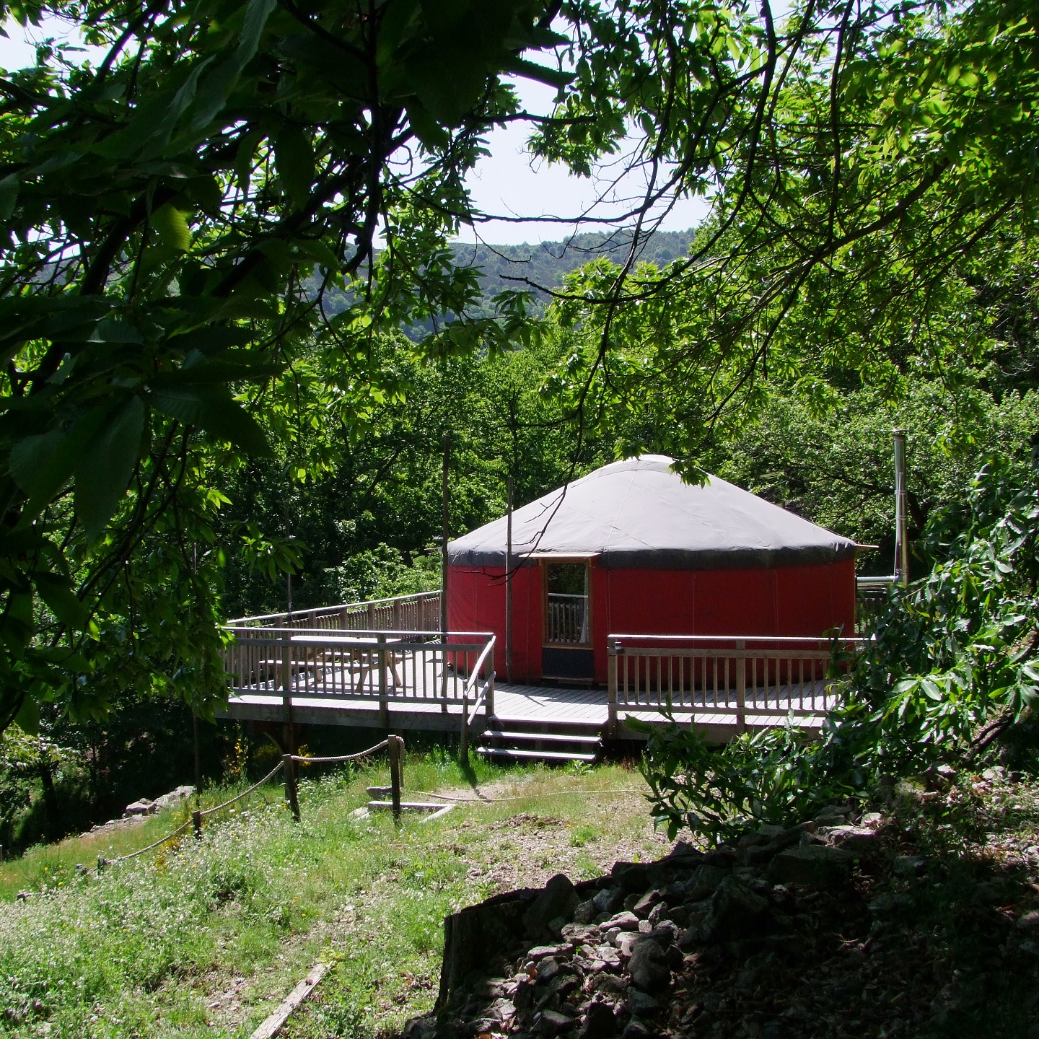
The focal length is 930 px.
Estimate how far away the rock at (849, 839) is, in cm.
353.1
